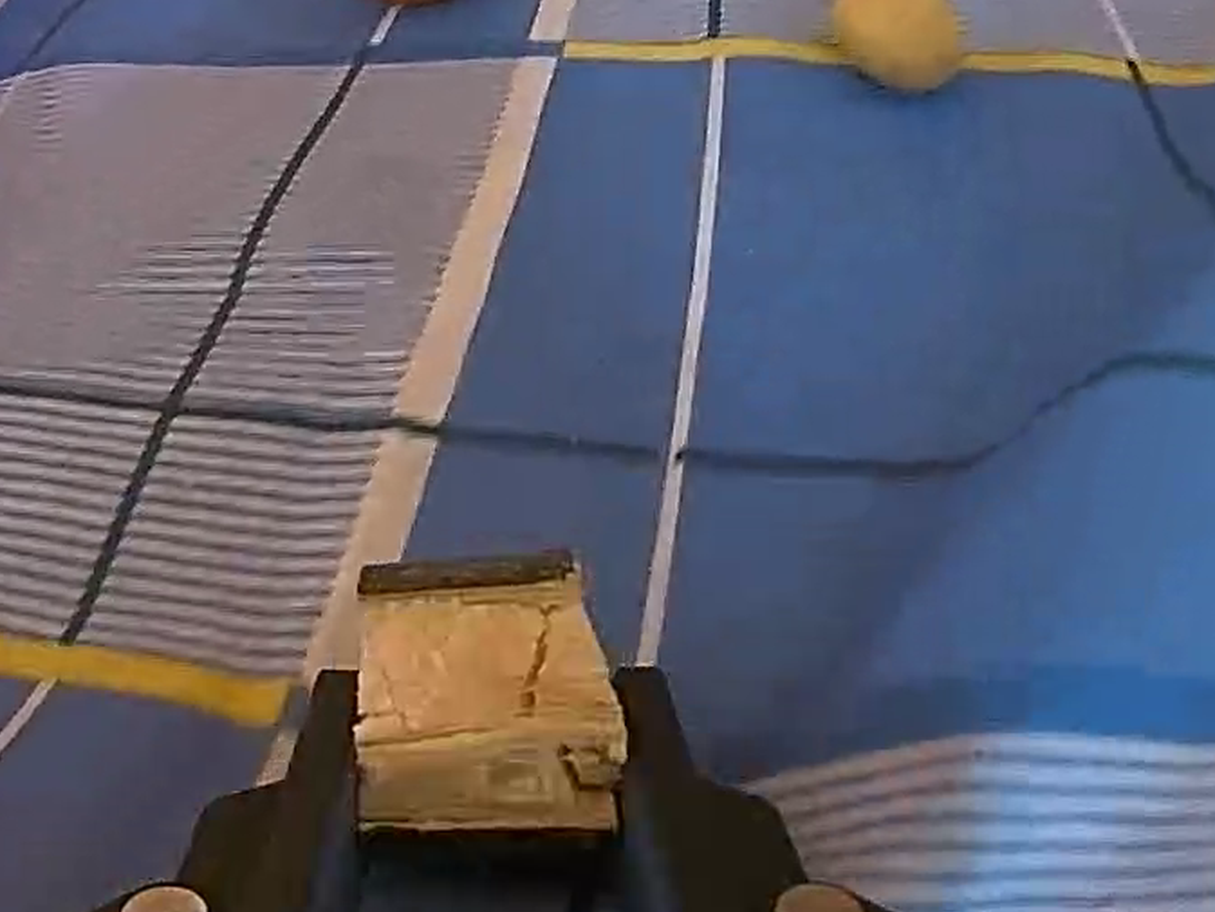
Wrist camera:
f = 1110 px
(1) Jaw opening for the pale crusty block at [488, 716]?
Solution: ~2.5 centimeters
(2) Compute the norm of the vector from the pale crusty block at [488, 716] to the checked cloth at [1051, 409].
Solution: ~9.2 centimeters
